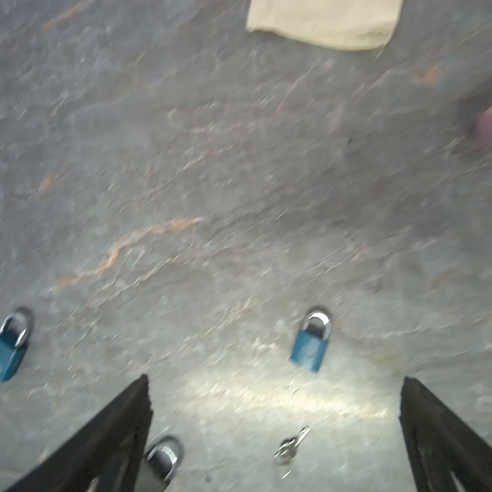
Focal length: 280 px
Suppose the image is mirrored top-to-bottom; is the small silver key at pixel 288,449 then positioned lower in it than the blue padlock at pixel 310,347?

No.

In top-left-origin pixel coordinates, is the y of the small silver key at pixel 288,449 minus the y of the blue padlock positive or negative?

Positive.

